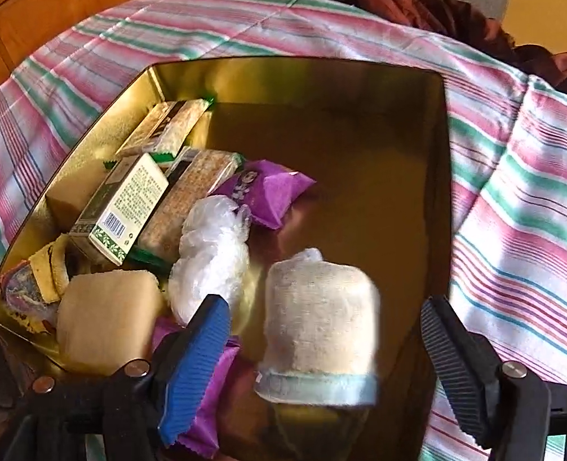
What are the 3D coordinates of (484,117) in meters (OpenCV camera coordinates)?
(0.177, -0.099, 0.258)

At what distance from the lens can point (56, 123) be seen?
0.365 meters

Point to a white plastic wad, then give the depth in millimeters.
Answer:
(211, 257), 180 millimeters

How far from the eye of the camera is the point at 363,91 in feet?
0.852

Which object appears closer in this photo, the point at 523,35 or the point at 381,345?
the point at 381,345

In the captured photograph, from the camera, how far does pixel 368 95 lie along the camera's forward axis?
261mm

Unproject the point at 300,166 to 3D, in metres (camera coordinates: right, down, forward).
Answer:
(0.012, -0.049, 0.260)

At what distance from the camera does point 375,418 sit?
0.528ft

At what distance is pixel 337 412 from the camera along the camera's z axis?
0.167 meters

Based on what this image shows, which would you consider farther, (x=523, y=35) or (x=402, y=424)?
(x=523, y=35)

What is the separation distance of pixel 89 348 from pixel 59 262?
0.228 ft

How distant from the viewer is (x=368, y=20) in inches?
14.27

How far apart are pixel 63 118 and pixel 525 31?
3.105ft

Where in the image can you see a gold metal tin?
(436, 172)

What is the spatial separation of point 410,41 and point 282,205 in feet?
0.865

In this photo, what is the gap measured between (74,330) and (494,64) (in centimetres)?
43.9

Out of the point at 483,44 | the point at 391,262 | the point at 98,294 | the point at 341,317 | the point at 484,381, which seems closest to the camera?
the point at 484,381

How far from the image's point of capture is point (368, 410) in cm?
16.4

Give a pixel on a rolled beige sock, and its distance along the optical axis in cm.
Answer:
(317, 327), 14.6 cm

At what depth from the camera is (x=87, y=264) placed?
0.717ft
